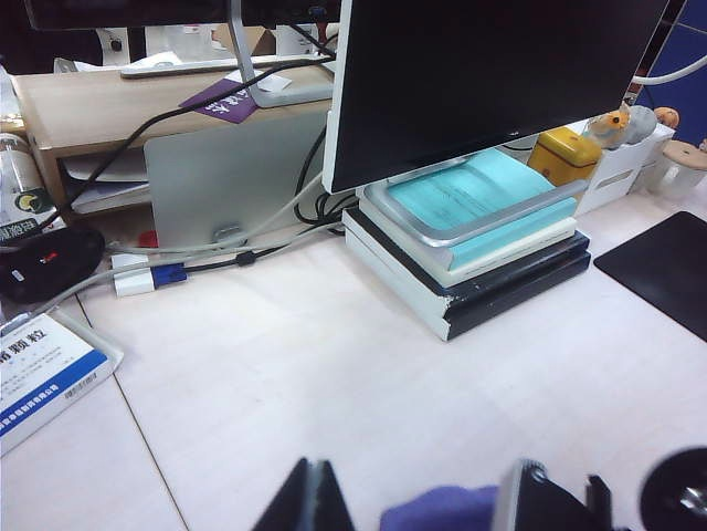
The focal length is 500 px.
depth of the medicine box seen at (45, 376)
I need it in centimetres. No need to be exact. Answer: 45 centimetres
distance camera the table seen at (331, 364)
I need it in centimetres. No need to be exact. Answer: 54 centimetres
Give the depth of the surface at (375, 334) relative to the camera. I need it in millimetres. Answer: 578 millimetres
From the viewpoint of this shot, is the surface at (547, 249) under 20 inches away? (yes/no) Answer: no
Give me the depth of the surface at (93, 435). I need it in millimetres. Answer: 438 millimetres
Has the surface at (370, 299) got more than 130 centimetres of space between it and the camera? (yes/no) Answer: no
